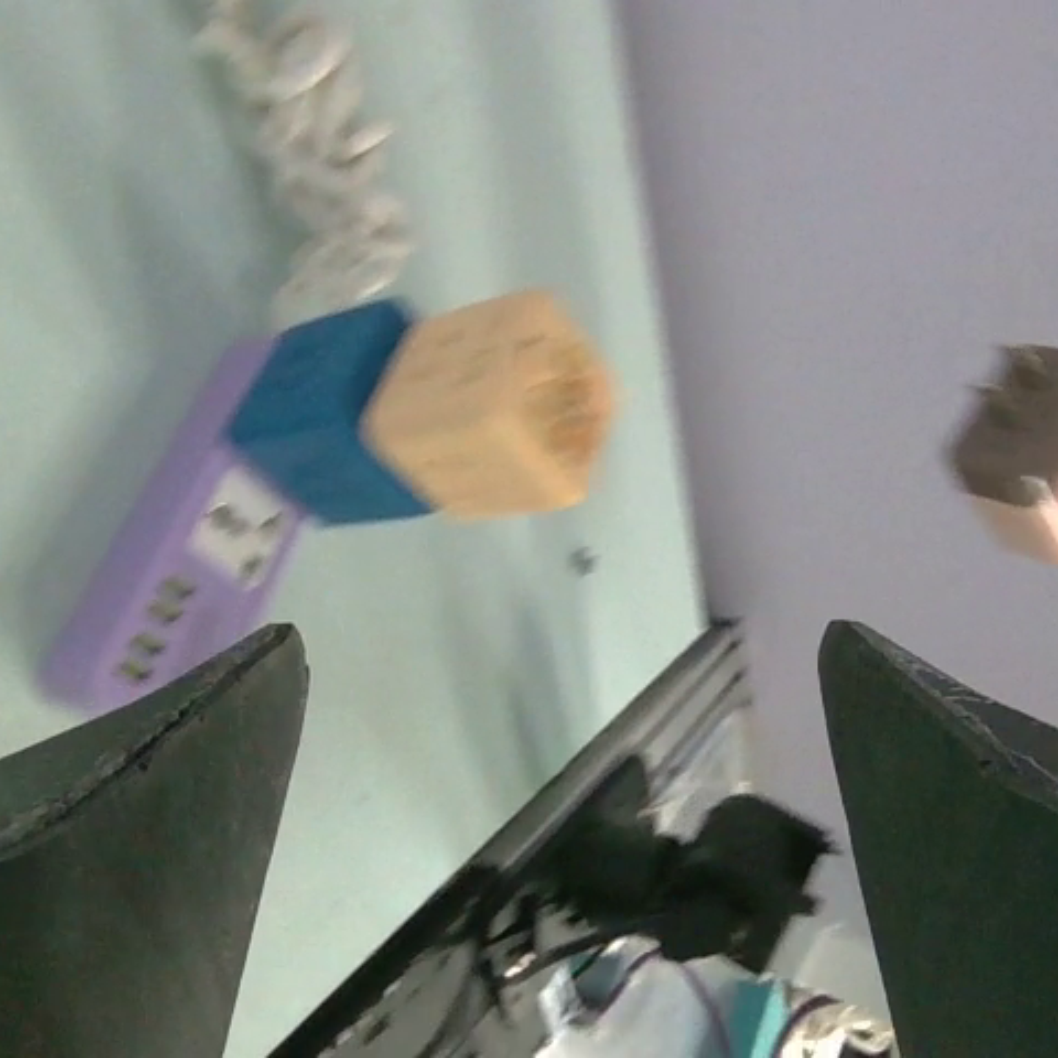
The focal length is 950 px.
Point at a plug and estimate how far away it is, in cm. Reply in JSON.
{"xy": [1039, 452], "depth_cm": 23.1}
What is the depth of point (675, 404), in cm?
80.9
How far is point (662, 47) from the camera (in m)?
0.726
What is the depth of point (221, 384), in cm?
36.2
